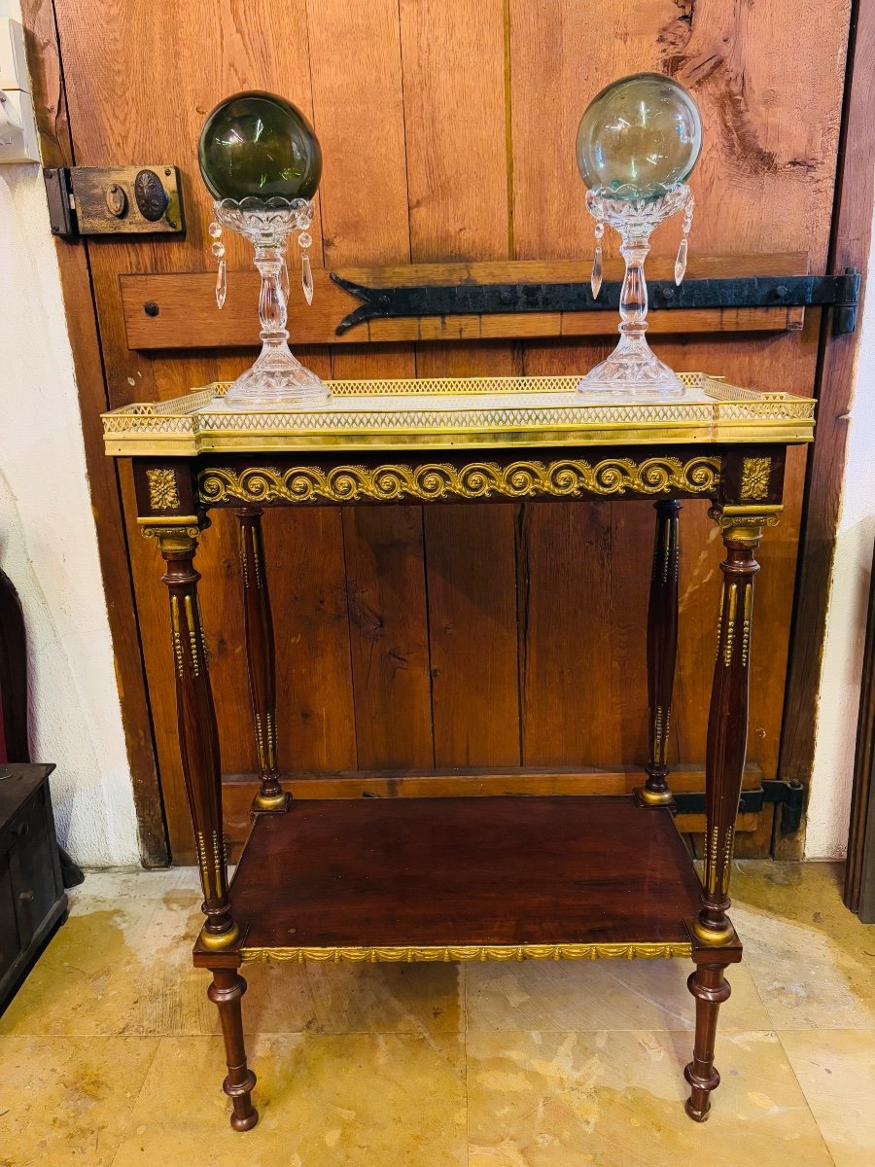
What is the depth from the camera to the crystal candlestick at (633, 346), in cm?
111.7
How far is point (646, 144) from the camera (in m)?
1.06
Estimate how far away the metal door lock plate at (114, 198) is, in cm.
137.7
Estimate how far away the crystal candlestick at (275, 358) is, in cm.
114.1
